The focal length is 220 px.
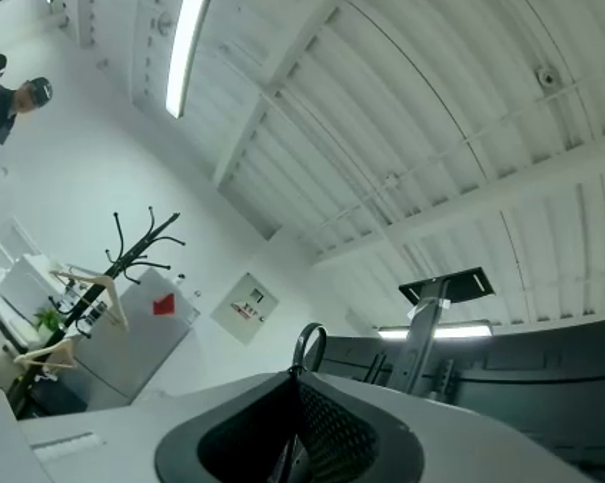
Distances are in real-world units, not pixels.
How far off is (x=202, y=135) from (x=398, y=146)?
208.7 cm

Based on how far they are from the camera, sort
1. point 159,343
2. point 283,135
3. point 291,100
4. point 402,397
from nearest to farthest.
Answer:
point 402,397
point 159,343
point 291,100
point 283,135

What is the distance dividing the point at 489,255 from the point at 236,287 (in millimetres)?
2284

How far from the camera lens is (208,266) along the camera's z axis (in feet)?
6.809

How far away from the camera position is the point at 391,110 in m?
1.266

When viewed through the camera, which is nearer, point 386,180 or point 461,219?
point 461,219

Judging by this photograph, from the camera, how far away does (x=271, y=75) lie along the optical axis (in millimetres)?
1290

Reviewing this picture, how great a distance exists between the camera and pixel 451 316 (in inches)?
80.91

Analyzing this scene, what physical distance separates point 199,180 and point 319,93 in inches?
67.20

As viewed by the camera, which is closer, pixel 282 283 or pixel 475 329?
pixel 475 329

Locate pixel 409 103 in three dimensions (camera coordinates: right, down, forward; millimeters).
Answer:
(657, -864, 1176)

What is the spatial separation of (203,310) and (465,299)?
200.2 centimetres

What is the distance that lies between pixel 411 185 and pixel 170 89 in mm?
2081

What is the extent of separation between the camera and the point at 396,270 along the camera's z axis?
7.006ft

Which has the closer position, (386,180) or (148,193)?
(386,180)

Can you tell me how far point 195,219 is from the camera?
7.267 ft

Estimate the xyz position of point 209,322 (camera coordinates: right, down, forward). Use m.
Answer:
(-0.867, 0.739, 1.815)

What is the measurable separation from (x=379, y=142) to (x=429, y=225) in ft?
2.226

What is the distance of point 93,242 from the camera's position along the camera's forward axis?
1.572 m

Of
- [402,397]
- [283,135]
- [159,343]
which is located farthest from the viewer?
[283,135]

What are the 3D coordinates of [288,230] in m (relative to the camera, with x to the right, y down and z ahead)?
(-0.176, -0.135, 2.684)

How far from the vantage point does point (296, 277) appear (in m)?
2.517

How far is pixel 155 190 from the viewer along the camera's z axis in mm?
2088
